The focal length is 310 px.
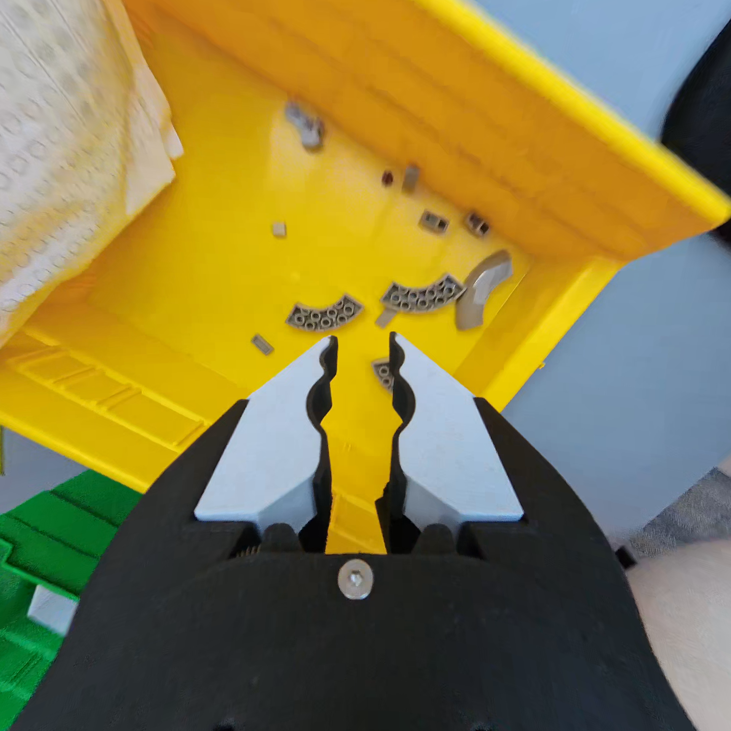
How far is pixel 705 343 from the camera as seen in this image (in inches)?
8.13

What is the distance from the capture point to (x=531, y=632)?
0.145 ft

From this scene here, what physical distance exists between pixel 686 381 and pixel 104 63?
0.373 m

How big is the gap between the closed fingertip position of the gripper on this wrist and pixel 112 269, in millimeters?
194

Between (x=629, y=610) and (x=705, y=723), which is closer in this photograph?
(x=629, y=610)

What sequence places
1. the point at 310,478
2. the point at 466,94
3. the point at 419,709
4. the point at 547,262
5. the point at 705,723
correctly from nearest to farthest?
the point at 419,709 → the point at 310,478 → the point at 466,94 → the point at 547,262 → the point at 705,723

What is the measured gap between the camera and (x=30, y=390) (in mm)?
153

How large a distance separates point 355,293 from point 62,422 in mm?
171

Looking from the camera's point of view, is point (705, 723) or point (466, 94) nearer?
point (466, 94)

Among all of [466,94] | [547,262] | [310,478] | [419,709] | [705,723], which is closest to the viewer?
[419,709]

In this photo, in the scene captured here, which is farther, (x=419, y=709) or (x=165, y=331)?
(x=165, y=331)

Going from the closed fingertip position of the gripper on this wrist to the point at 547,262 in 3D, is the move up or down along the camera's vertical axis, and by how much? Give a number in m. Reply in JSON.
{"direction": "up", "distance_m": 0.047}

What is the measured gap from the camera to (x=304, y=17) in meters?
0.116

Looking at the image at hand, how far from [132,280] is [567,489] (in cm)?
27.0

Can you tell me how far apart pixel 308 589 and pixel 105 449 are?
0.155 meters

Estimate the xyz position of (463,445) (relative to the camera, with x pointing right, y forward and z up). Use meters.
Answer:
(0.025, 0.079, -0.020)

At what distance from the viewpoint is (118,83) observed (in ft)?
0.459

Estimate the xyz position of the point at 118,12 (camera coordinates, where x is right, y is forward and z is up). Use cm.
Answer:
(-11.1, 13.7, 15.8)

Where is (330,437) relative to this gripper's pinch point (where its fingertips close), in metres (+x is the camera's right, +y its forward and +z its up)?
(-0.027, 0.088, -0.071)

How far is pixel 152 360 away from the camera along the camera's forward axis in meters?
0.210

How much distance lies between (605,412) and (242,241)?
11.27 inches

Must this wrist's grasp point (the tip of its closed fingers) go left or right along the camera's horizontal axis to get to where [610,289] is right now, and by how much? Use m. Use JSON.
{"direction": "right", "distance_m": 0.161}

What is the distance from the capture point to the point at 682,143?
0.164 m

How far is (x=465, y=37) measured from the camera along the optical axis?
0.289 ft

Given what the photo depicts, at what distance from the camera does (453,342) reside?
21.5 centimetres

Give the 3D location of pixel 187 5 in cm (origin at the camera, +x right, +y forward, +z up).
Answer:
(-8.7, 15.0, 17.6)

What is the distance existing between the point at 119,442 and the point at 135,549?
4.99 inches
